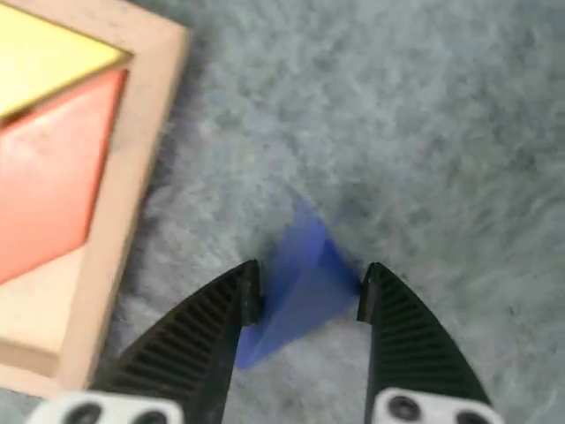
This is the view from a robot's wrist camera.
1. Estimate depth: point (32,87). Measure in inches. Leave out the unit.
3.8
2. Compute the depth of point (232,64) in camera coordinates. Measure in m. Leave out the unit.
0.105
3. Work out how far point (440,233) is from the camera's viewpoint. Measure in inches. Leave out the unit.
4.9
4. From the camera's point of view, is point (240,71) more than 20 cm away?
no
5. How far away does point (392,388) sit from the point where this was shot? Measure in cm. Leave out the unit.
8.0
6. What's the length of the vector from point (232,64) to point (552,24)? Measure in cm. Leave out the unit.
8.5
